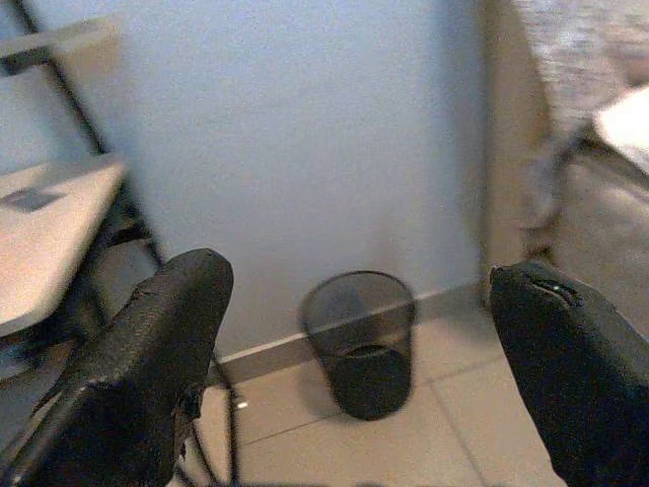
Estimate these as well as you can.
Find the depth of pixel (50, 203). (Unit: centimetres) About 55.0 cm.
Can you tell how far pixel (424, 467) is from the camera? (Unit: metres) About 0.832 m.
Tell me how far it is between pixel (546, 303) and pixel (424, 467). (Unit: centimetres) About 88.3 cm.
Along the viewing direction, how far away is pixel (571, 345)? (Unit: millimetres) About 70 mm.
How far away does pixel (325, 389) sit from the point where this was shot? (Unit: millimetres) About 998 mm.
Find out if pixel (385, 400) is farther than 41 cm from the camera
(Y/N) Y.
